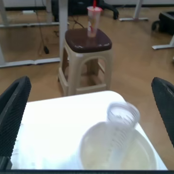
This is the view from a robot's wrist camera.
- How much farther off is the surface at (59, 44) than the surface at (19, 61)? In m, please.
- How much farther the surface at (59, 44) is than the surface at (19, 61) from the camera: 0.31 m.
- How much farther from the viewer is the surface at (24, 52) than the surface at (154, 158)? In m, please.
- The depth of the surface at (24, 52) exceeds that of the surface at (154, 158) by 1.53 m.
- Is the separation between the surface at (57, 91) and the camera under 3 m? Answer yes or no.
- yes
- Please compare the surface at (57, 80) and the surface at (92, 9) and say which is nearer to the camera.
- Weighing the surface at (57, 80) against the surface at (92, 9) for camera distance, the nearer is the surface at (92, 9).
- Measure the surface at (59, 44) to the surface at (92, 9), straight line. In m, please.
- The straight-line distance between the surface at (59, 44) and the surface at (92, 9) is 1.00 m.
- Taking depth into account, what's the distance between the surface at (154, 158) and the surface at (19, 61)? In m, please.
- A string stretched from the surface at (154, 158) to the surface at (19, 61) would measure 1.64 m.
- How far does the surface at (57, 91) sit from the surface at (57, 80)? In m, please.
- The distance from the surface at (57, 80) to the surface at (57, 91) is 0.14 m.
